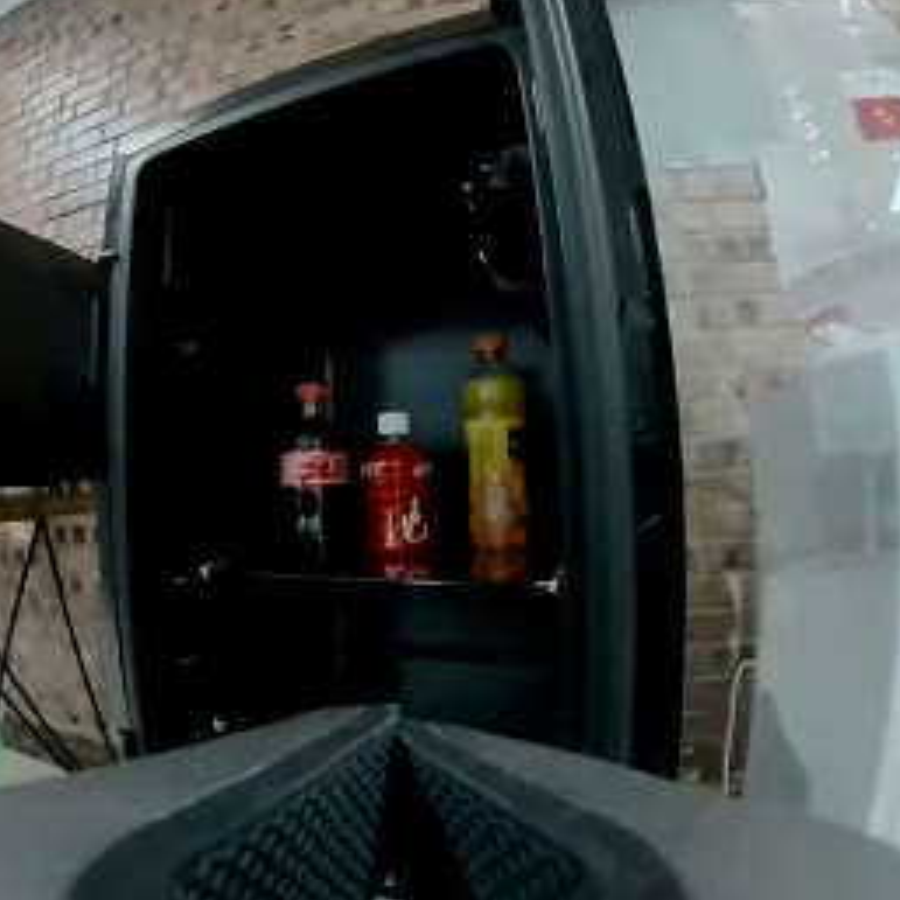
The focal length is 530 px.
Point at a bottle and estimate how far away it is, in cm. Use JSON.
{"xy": [393, 474], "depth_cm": 49.6}
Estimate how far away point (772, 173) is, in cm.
20.0
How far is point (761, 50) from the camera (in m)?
0.198
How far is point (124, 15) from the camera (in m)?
1.159
